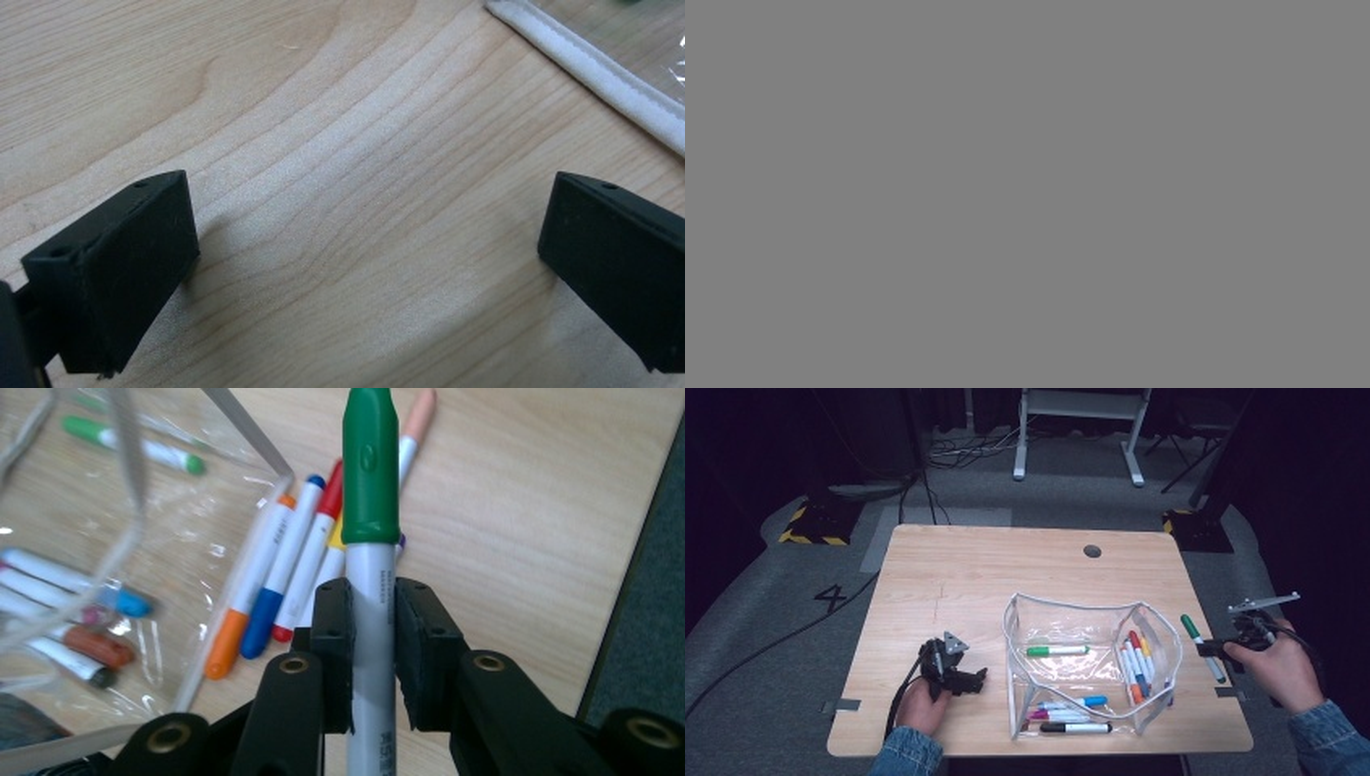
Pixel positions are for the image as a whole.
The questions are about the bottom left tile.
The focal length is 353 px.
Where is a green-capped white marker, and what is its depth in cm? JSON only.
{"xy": [368, 477], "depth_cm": 10.3}
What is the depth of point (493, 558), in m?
0.24
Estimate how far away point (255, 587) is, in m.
0.24
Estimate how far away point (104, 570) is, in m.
0.27
